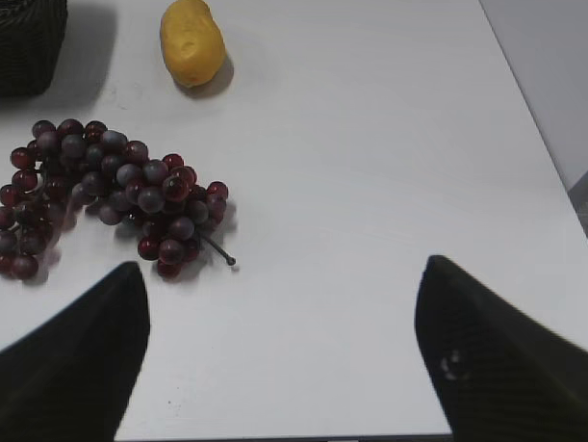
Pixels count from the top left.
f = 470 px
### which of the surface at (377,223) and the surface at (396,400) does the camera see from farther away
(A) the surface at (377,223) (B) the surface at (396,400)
A

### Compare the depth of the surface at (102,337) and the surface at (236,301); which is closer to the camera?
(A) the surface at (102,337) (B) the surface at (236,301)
A

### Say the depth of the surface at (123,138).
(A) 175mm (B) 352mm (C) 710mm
B

